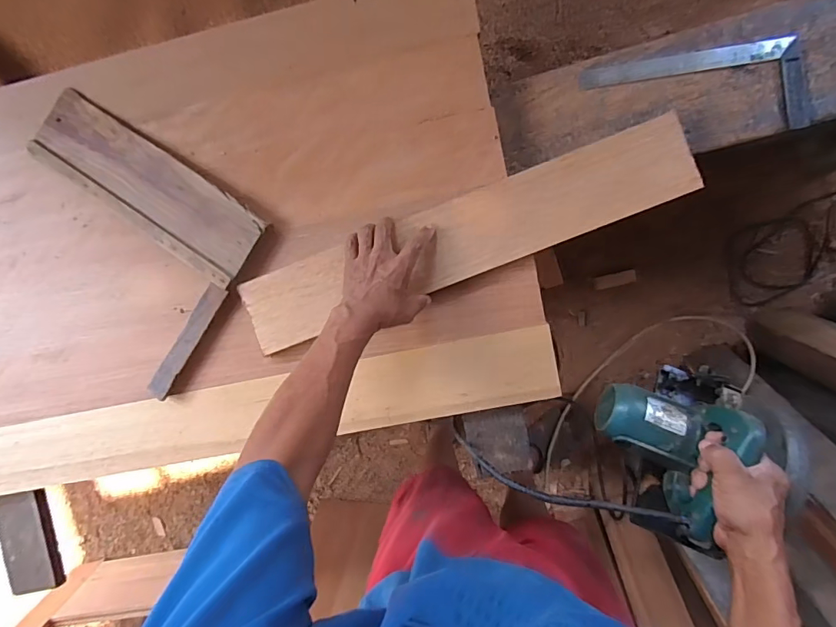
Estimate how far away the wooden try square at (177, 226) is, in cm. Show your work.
Edge pixels: (27, 141), (233, 280)
Physical size: about 37.0 cm
Size in the image = sqrt((233 - 27)^2 + (280 - 141)^2) = 249 px
Focal length: about 460 px
Depth = focal length * physical size / size in the image = 460 * 37.0 / 249 = 68.4 cm
